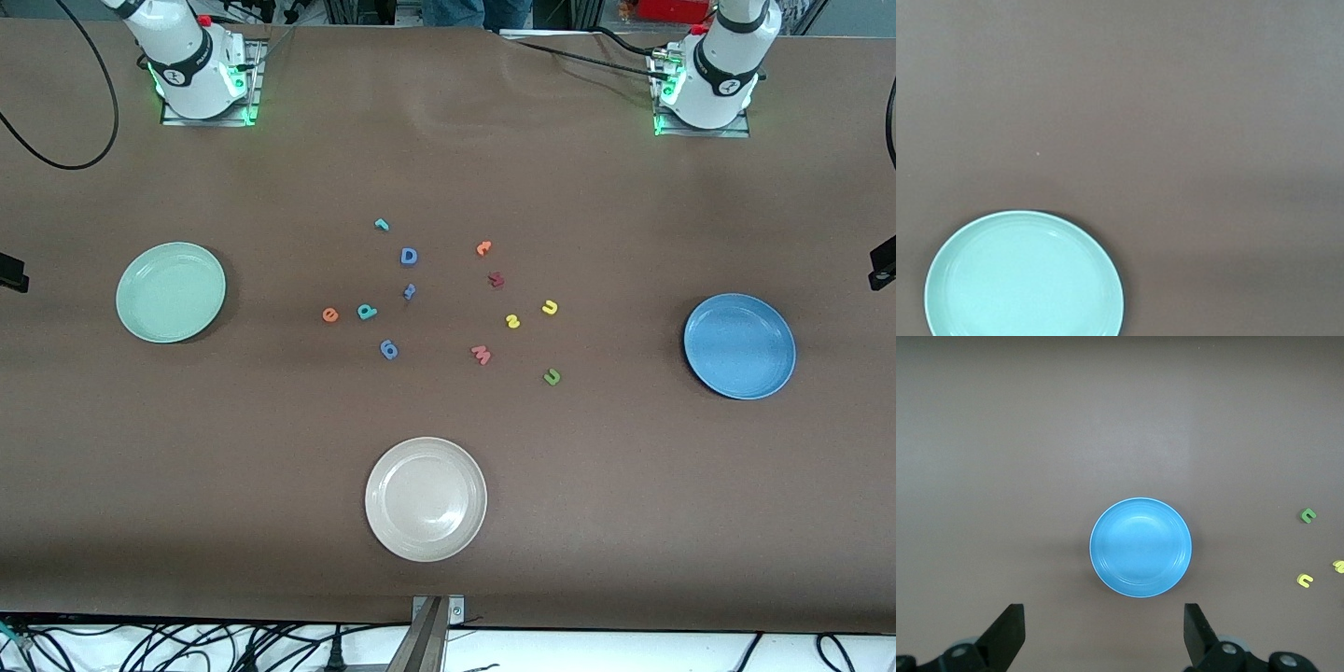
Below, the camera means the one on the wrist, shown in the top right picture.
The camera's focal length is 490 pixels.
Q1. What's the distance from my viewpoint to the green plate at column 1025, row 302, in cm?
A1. 49.7 centimeters

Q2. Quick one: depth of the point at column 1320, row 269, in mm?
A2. 504 millimeters

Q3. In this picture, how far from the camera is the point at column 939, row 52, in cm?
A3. 45.5 centimeters

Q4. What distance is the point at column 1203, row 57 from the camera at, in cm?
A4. 46.5 centimeters

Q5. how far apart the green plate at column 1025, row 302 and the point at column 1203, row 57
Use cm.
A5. 30.0 centimeters

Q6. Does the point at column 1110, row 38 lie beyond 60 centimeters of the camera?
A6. no

